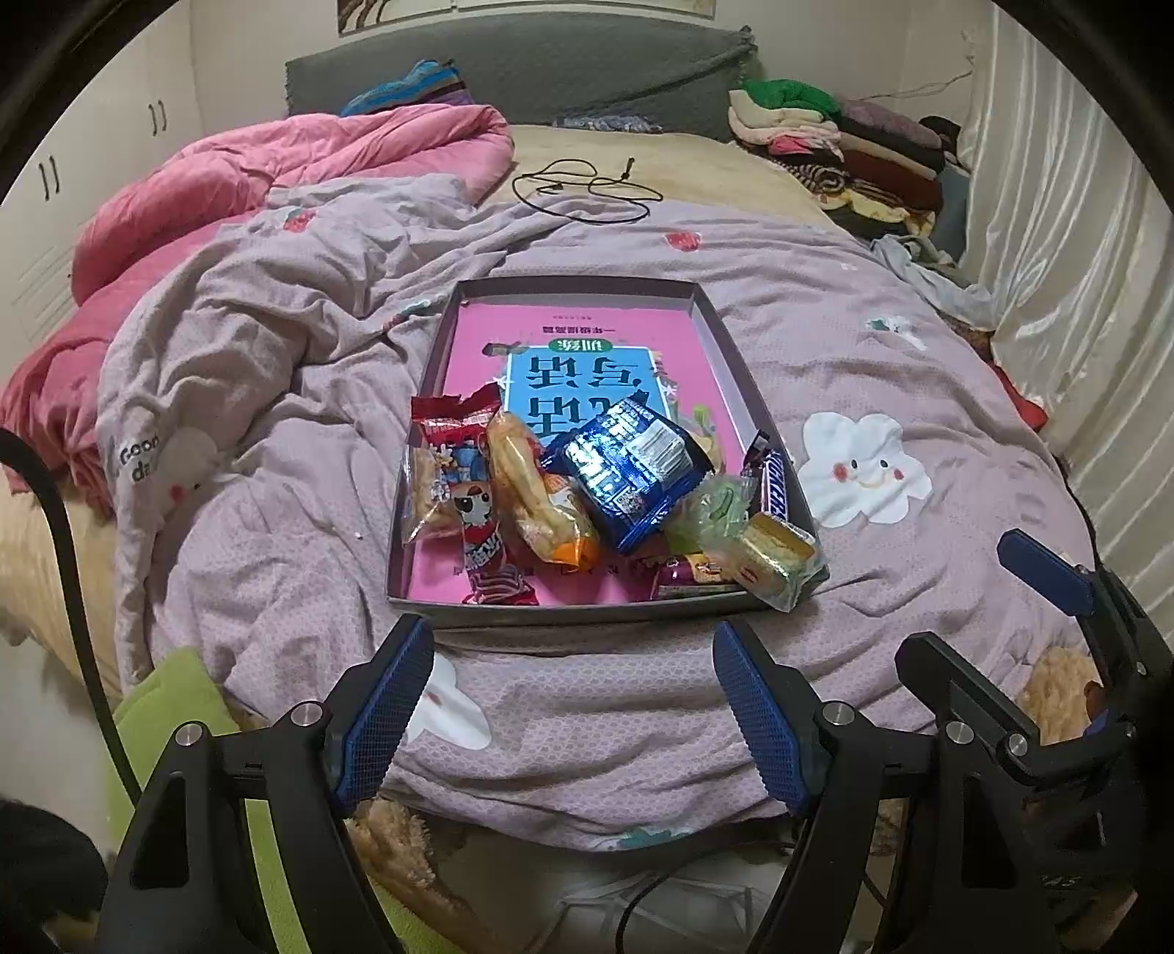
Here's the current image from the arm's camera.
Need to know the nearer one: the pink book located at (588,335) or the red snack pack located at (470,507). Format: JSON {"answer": "red snack pack"}
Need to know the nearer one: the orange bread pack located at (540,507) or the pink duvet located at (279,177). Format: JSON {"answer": "orange bread pack"}
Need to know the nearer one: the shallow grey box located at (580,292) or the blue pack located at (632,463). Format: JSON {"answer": "blue pack"}
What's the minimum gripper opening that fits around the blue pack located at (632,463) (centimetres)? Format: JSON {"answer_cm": 5.5}
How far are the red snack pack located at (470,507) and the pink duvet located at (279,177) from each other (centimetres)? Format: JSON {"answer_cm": 84.5}
